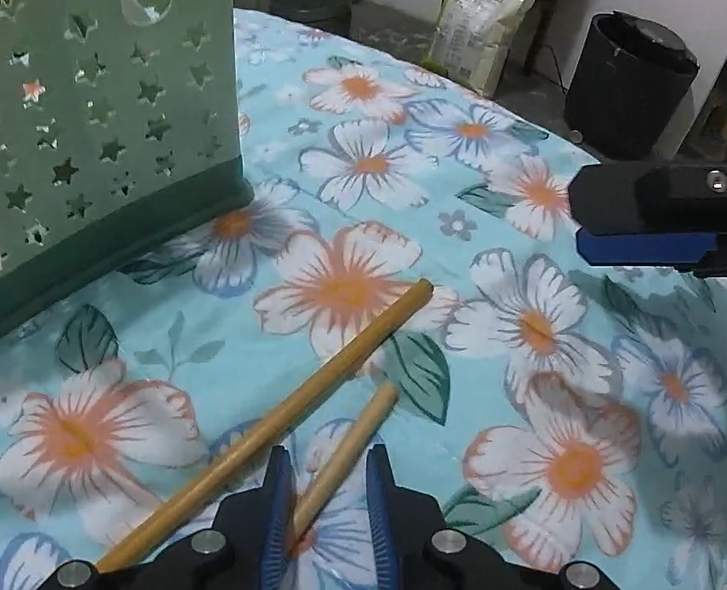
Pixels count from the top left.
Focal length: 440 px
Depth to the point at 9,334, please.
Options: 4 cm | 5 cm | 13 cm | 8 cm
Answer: 13 cm
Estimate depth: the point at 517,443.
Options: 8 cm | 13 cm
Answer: 13 cm
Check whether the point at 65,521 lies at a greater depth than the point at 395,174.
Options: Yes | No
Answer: No
